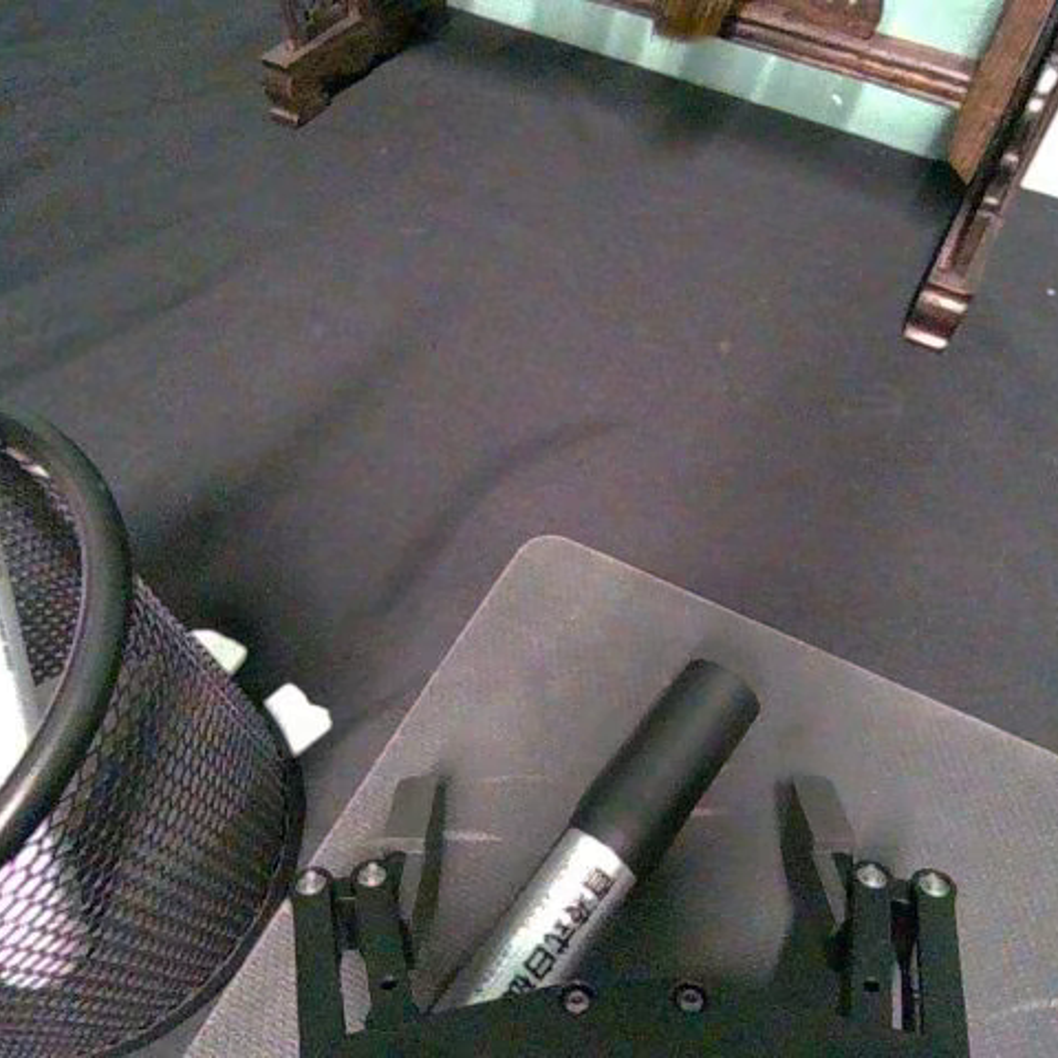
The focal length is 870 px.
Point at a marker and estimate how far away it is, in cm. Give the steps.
Position in the image: (631, 814)
Opposite edges: (567, 830), (639, 881)
Span in the image = sqrt((639 - 567)^2 + (881 - 830)^2) = 88 px
Real span: about 1.7 cm
Distance = focal length * real span / span in the image = 870 * 1.7 / 88 = 16.8 cm
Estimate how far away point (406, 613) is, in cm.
21.4
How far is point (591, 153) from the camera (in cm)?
32.2
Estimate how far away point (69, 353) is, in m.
0.264
